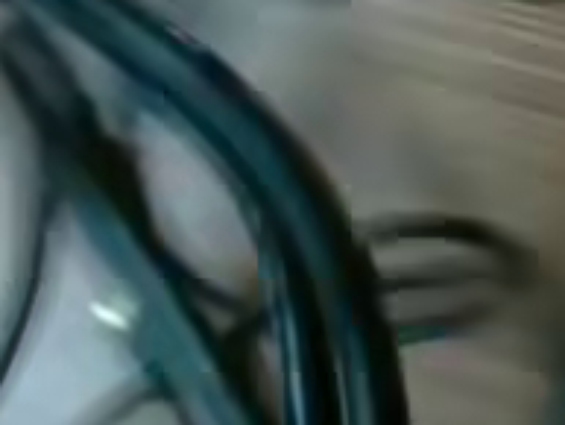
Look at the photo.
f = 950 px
* **far object the spot at pixel (525,341) vs the spot at pixel (57,376):** The spot at pixel (57,376)
* **far object the spot at pixel (16,98) vs the spot at pixel (510,411):** The spot at pixel (16,98)
* **far object the spot at pixel (349,356) vs the spot at pixel (464,121):** The spot at pixel (464,121)
* **depth of the spot at pixel (74,300):** 29.7 centimetres
* **distance from the spot at pixel (16,98) to the spot at pixel (525,341):** 16.4 centimetres
* **direct distance the spot at pixel (57,376)–the spot at pixel (510,411):** 14.3 centimetres
* **spatial distance the spot at pixel (349,356) to the spot at pixel (74,300):** 22.2 centimetres
